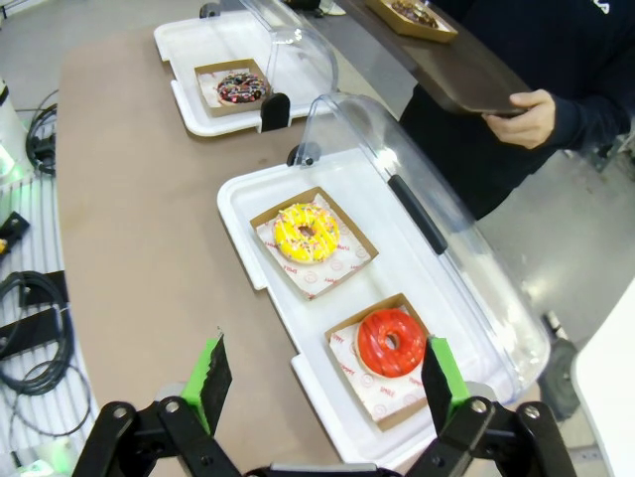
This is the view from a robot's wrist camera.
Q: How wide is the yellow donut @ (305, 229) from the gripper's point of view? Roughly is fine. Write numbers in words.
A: Ninety-four millimetres.
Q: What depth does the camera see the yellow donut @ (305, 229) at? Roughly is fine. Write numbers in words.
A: Five hundred nine millimetres.
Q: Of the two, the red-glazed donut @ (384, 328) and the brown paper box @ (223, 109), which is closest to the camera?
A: The red-glazed donut.
